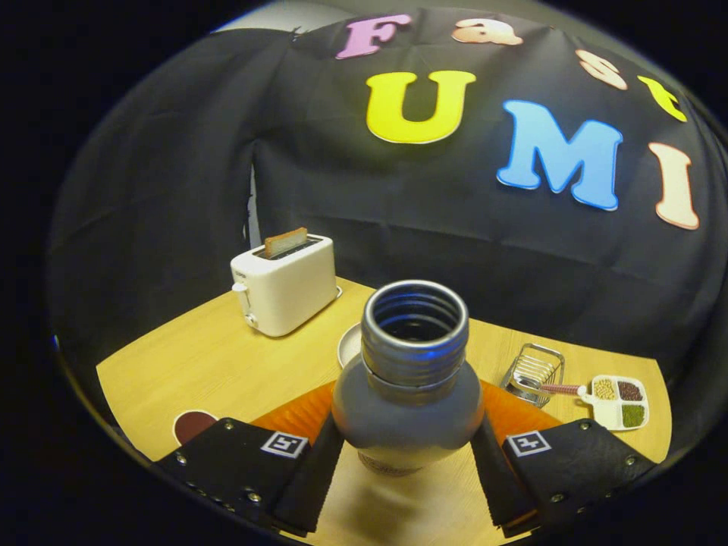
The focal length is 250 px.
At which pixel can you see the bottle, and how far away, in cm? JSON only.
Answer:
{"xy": [407, 393], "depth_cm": 7.0}

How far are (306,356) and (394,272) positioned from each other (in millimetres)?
394

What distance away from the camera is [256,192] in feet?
3.21

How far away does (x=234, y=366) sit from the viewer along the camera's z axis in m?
0.37

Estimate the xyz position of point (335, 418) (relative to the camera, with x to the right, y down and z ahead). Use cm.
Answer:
(-1.6, 7.5, 9.5)

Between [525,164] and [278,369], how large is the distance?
2.253ft

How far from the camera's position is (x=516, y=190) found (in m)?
0.46

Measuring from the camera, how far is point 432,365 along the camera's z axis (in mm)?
63

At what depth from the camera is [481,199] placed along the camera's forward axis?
510 mm

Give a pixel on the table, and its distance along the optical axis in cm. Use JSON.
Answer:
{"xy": [223, 364], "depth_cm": 37.6}

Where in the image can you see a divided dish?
[621, 403]

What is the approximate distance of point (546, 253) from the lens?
46.7 cm

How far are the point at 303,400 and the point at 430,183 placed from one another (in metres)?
0.58

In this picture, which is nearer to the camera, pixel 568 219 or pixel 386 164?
pixel 568 219

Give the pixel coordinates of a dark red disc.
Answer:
(191,424)

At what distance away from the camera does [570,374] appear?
29.1 centimetres

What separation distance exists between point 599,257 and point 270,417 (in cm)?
68.0

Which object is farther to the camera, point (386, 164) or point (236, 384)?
point (386, 164)

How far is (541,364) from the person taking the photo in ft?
0.97

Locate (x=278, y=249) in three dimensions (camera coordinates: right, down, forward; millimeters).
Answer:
(-167, -52, 462)

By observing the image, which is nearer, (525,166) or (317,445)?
(317,445)
